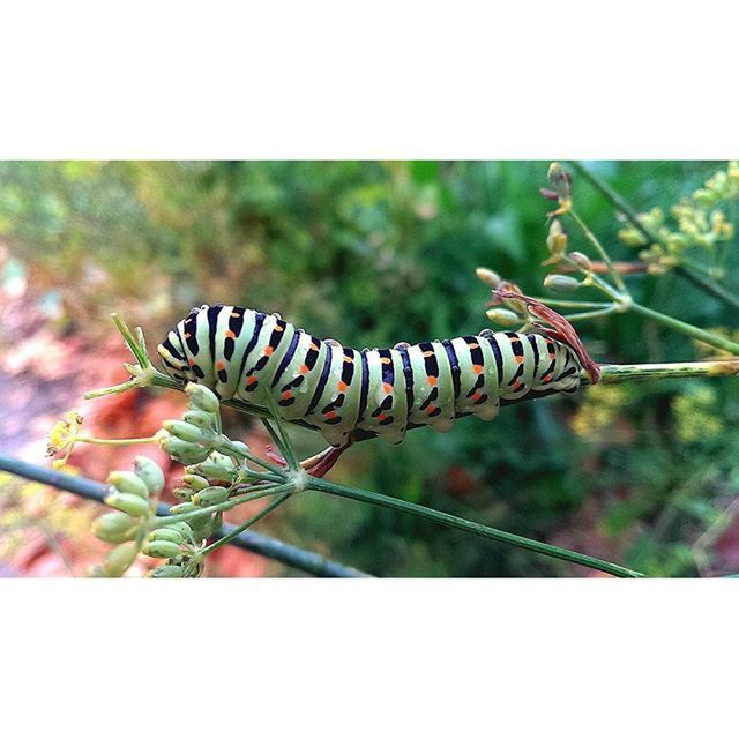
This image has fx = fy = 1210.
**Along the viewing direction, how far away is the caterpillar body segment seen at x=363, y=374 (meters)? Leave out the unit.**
0.130

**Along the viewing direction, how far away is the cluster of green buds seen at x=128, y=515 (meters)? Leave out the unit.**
0.108

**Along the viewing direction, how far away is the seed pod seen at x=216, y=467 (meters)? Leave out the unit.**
0.116

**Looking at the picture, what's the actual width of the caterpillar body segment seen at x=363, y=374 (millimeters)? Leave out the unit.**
10

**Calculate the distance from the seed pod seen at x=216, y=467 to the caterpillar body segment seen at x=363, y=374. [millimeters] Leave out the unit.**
21

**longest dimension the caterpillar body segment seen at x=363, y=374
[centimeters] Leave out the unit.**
4.5

